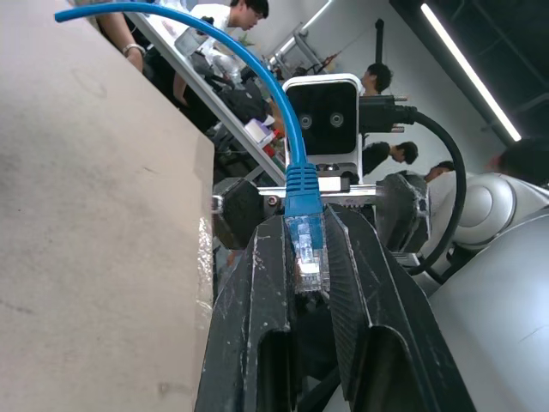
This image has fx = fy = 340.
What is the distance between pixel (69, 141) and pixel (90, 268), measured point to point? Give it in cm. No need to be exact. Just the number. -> 14
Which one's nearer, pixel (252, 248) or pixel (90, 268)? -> pixel (252, 248)
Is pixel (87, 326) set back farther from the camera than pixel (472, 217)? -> Nope.
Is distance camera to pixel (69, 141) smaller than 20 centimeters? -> Nope.
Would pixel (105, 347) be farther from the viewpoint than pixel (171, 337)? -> Nope.
